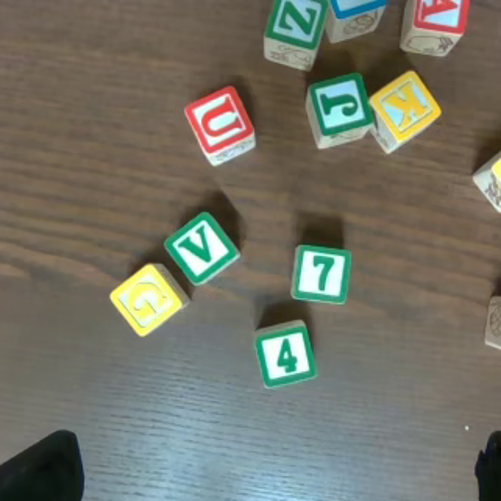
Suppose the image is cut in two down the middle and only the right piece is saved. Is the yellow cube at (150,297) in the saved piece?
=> no
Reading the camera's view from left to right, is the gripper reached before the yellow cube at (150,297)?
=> no
